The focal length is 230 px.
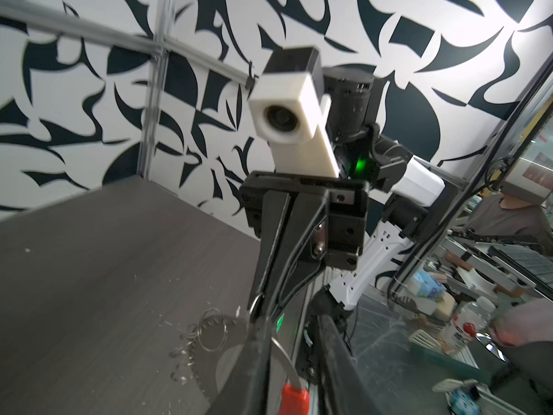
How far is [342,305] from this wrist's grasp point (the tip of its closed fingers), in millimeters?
447

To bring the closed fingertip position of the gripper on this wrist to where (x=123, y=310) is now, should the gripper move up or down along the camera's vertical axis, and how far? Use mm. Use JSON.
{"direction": "down", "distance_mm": 145}

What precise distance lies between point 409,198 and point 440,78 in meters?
0.42

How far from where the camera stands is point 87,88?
637mm

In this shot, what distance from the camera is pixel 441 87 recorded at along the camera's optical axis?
0.58 m

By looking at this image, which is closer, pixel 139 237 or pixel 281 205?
pixel 281 205

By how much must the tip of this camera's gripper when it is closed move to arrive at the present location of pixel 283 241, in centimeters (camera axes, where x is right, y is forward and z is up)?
(-0.1, 5.1, 2.7)

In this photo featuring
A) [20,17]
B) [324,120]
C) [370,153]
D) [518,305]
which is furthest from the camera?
[518,305]

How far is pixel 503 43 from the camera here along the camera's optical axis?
517 millimetres

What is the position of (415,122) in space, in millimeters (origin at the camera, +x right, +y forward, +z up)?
(400, 630, 227)

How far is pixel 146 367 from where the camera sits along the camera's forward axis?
0.43 meters

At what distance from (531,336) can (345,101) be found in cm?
142.6

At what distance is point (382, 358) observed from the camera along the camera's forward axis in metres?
0.61

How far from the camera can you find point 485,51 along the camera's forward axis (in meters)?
0.53

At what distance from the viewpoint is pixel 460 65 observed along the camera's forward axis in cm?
55.6

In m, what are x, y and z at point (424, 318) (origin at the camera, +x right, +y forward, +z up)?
(0.507, 0.771, -0.354)

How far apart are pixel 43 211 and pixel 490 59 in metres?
1.18

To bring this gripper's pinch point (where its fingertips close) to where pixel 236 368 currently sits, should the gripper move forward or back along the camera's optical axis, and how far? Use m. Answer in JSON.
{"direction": "back", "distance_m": 0.029}

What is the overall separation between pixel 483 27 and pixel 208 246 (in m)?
0.91

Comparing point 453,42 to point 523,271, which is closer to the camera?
point 523,271

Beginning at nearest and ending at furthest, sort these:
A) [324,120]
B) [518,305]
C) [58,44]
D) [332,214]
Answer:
[324,120], [332,214], [58,44], [518,305]

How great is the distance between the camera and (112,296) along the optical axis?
20.18 inches

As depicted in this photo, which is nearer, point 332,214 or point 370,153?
point 332,214

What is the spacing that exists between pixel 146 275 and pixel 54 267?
165 millimetres

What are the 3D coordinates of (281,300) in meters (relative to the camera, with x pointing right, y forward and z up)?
(0.004, 0.143, -0.052)

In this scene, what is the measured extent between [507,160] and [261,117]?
23.47 inches

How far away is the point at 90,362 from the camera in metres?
0.41
